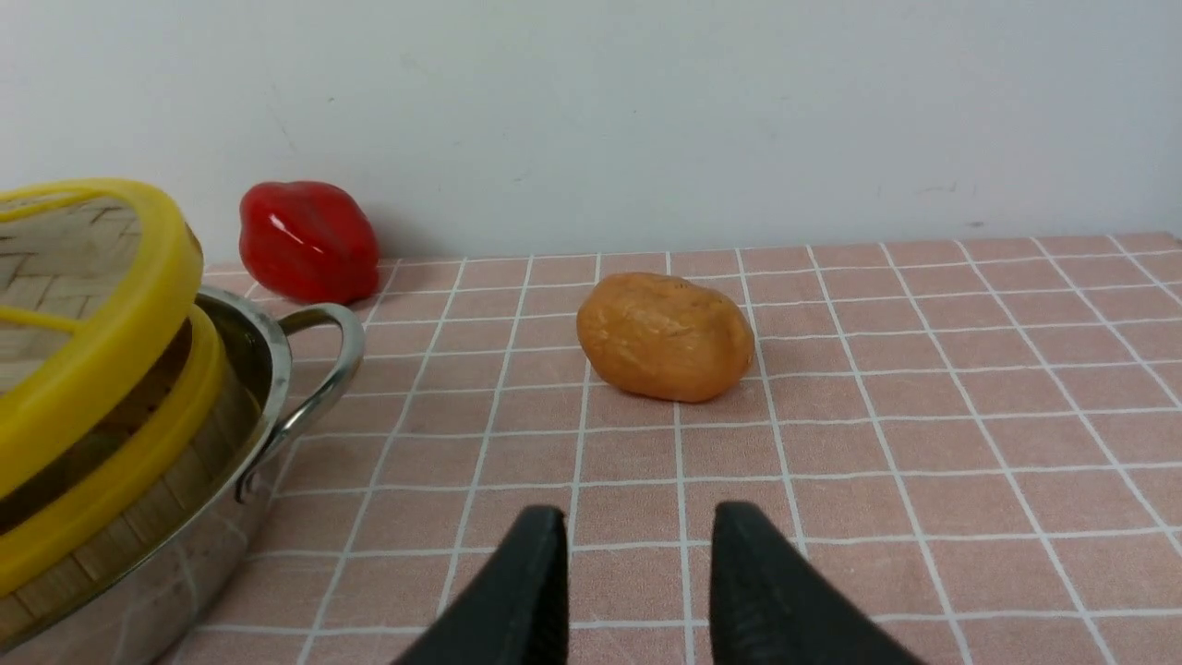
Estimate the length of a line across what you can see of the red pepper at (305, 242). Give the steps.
Actual size ≈ 8.6 cm
Edge pixels: (239, 242), (378, 242)
Size in pixels = 378 - 239 = 139 px
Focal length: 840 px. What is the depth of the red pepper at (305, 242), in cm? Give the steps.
Depth = focal length × actual size / size in pixels = 840 × 8.6 / 139 = 52.0 cm
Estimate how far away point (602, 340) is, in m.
0.415
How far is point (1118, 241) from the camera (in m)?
0.539
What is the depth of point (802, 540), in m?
0.341
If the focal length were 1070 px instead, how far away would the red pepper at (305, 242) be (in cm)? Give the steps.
Depth = focal length × actual size / size in pixels = 1070 × 8.6 / 139 = 66.2 cm
